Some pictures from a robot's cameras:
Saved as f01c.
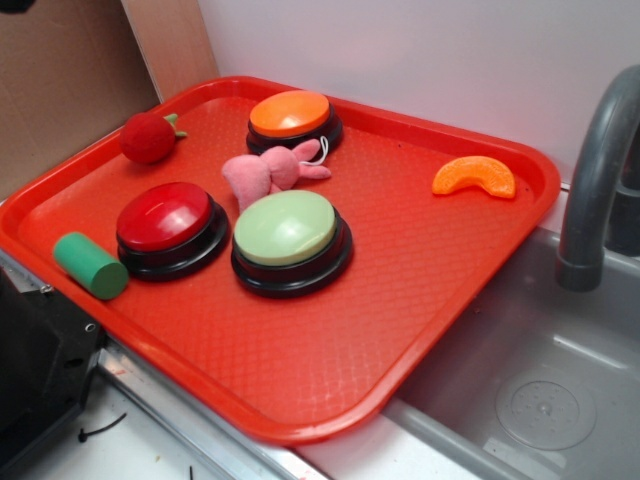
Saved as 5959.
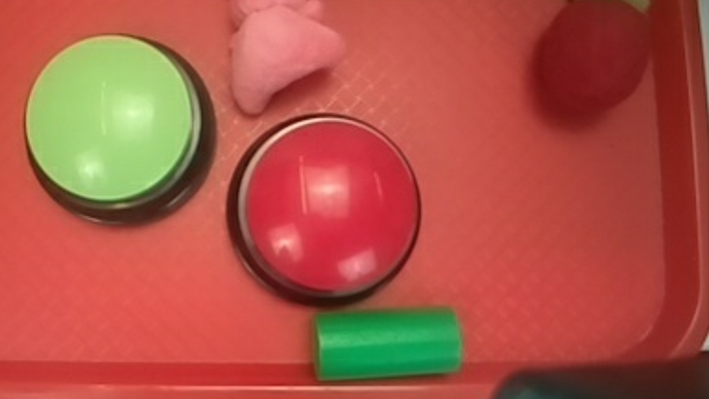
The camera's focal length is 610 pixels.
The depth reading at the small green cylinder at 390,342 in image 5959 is 25.9cm.
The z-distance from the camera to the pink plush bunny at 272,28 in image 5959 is 24.7cm.
